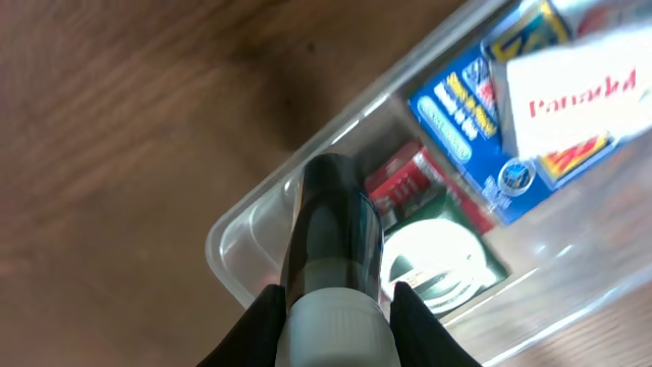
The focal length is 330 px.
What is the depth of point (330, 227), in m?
0.104
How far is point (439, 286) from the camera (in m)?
0.181
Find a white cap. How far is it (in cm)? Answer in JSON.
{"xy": [336, 334], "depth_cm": 6.9}
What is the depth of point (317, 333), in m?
0.070
